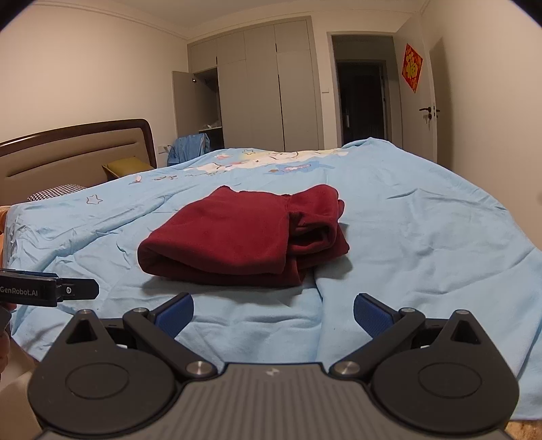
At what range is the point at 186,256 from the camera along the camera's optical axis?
10.48 inches

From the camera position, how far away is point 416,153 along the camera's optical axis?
2.308 meters

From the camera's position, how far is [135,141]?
2.055 metres

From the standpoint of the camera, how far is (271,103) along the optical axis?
2847 mm

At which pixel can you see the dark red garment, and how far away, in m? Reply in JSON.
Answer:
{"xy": [237, 237], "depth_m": 0.293}

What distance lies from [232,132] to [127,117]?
1.414 meters

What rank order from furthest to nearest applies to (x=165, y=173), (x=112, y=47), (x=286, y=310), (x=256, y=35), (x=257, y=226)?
(x=256, y=35) > (x=112, y=47) > (x=165, y=173) > (x=257, y=226) > (x=286, y=310)

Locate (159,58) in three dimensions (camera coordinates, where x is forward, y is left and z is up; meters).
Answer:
(2.360, 1.445, 2.239)

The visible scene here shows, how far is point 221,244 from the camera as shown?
279 mm

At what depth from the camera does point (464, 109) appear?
1.614 meters

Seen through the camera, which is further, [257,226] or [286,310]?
[257,226]

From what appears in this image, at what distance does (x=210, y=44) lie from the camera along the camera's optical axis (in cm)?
269.6

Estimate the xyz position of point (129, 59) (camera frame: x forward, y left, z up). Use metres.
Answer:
(1.947, 1.607, 1.958)

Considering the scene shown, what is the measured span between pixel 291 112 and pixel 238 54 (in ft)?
3.678

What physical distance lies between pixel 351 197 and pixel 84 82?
258.3 centimetres

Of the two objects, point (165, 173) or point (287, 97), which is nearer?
point (165, 173)

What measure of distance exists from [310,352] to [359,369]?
0.481 feet

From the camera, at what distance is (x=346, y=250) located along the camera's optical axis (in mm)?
291
